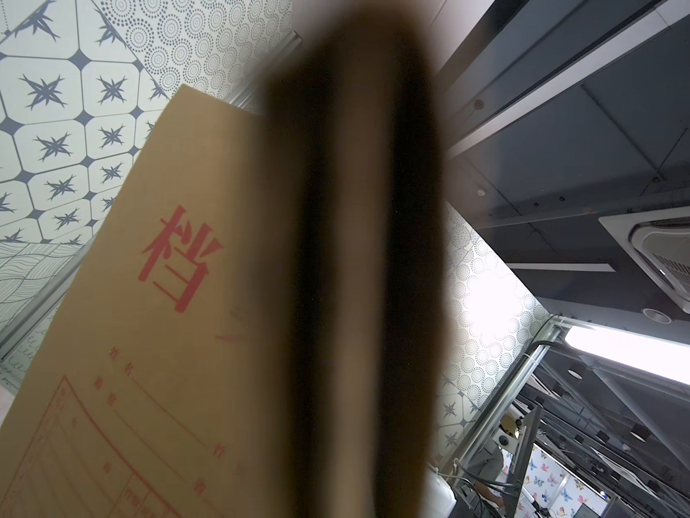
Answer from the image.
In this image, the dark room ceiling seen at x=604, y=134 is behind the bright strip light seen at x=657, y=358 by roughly 176 centimeters.
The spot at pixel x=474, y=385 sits 83 centimeters from the camera.
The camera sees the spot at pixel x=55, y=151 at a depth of 41 centimeters.
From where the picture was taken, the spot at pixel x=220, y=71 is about 60 centimeters away.
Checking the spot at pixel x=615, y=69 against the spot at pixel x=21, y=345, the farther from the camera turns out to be the spot at pixel x=615, y=69.
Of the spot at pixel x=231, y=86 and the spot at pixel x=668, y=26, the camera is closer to the spot at pixel x=231, y=86.
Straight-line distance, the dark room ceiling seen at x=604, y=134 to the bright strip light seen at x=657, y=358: 255 centimeters.
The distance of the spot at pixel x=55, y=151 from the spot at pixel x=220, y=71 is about 33 centimeters.
